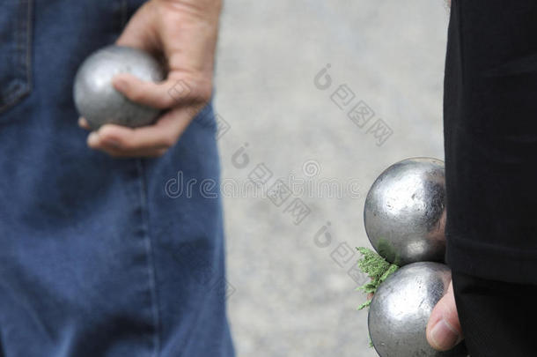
> From the camera, how far is the surface at (435, 289) (millimeters)? Answer in a sentence.
It's roughly 816 millimetres from the lens.
> Quick one: depth of the textured petanque ball seen at (408, 211) (millimeters)? Tell me briefly.
841 millimetres from the camera.
> Would the surface at (399, 194) be more than 400 millimetres from the camera in this shot?
yes
> Give me the range from the camera to the surface at (409, 241). [millimeters] Answer in a sentence.
That's 841 millimetres.
> In this picture, how far from the camera is the surface at (467, 38) (millimeters)? Tell me briefly.
Around 735 millimetres.
> how far between the surface at (409, 241) and the surface at (435, 289)
[millimeters] Tell me briefly.
About 42 millimetres, straight-line.
> need distance the surface at (467, 38) to the textured petanque ball seen at (408, 211)
[millimeters] Answer in a sentence.
That's roughly 152 millimetres.
